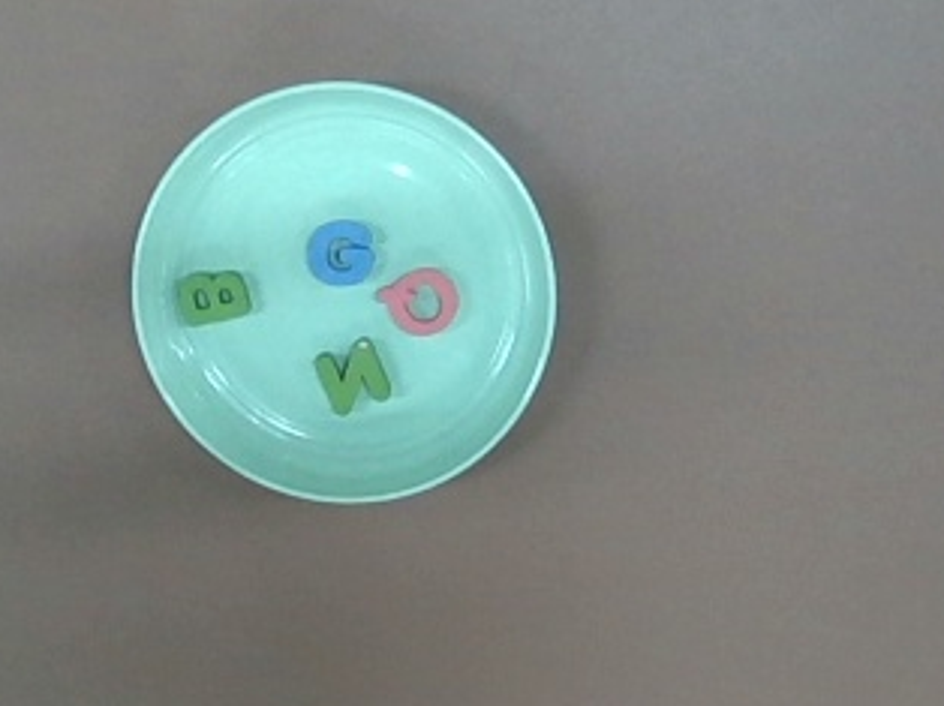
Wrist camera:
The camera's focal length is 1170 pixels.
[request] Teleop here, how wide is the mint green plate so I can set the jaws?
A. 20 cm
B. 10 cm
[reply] A.
